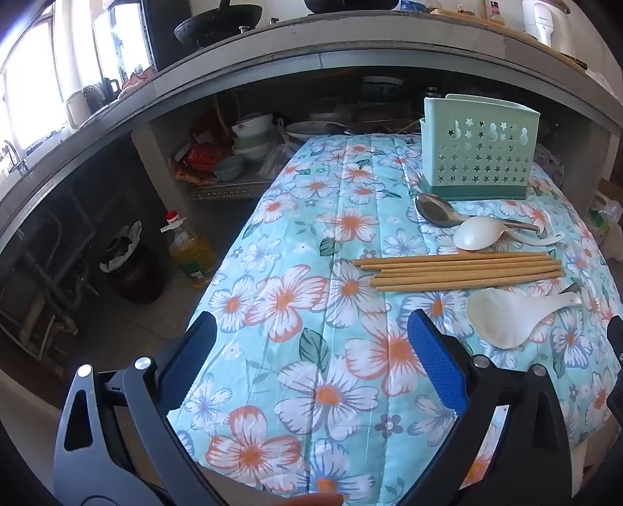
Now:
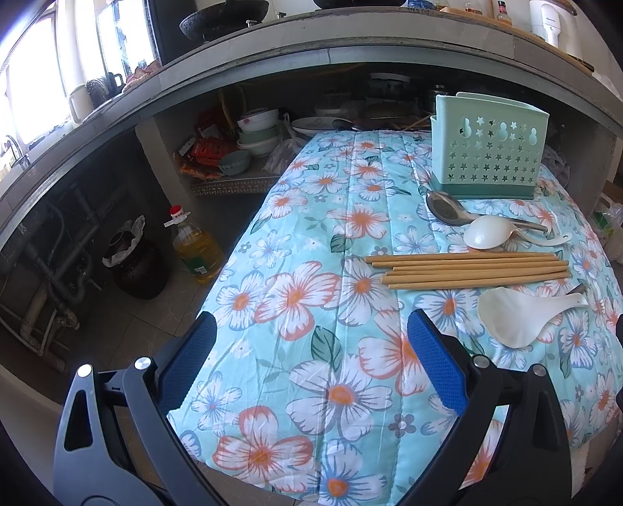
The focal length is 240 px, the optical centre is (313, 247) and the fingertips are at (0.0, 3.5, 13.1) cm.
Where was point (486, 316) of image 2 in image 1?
[475, 317]
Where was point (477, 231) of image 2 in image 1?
[467, 232]
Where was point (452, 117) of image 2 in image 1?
[441, 119]
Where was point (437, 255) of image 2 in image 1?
[426, 257]
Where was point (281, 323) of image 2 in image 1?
[270, 326]
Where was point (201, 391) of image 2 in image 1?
[194, 392]
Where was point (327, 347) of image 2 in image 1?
[315, 349]
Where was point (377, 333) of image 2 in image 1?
[364, 335]
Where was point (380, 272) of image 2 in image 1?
[368, 274]
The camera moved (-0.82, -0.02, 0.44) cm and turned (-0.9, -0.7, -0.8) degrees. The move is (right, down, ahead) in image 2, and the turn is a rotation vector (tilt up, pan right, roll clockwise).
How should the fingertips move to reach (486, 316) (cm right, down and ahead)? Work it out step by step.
Same point in image 1: (475, 317)
Lens distortion: too large to triangulate
Depth ≈ 15.6 cm
Right of the camera ≈ 14.5 cm
Down from the camera ≈ 5.8 cm
Offset = (right, down, depth) - fingertips = (14.5, 5.8, 15.6) - (0.0, 3.5, 13.1) = (14.5, 2.3, 2.5) cm
Would the fingertips close on that exact spot? no
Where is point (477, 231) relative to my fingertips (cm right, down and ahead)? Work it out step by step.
Same point in image 1: (467, 232)
Lens distortion: too large to triangulate
Depth ≈ 21.2 cm
Right of the camera ≈ 17.7 cm
Down from the camera ≈ -1.7 cm
Offset = (right, down, depth) - fingertips = (17.7, -1.7, 21.2) - (0.0, 3.5, 13.1) = (17.7, -5.2, 8.1) cm
Would the fingertips close on that exact spot? no
